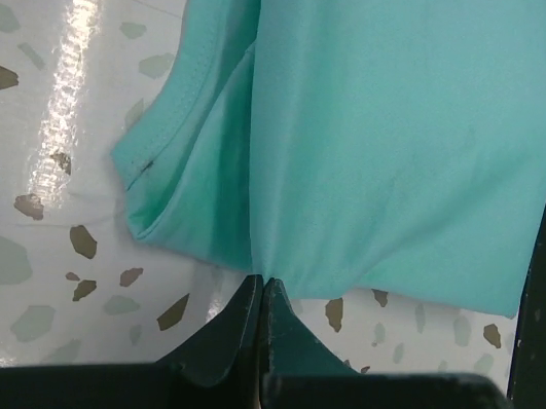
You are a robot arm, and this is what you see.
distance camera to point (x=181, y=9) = 7 inches
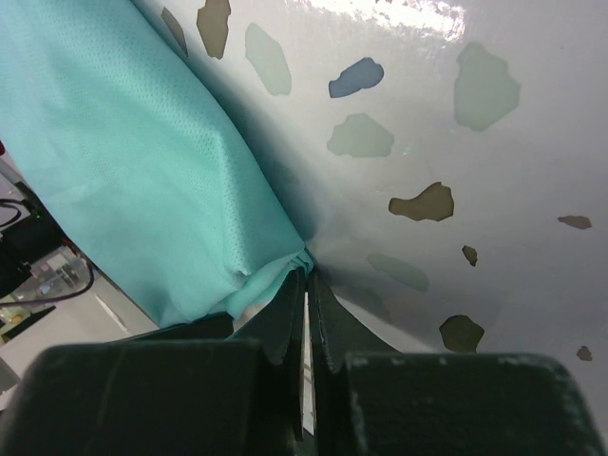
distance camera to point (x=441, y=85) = 3 inches
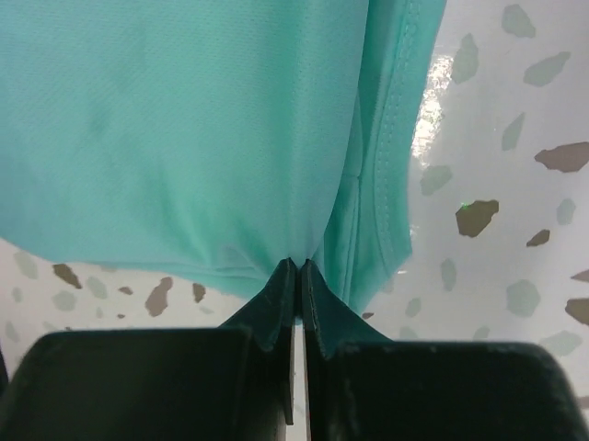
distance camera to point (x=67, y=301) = 9 inches
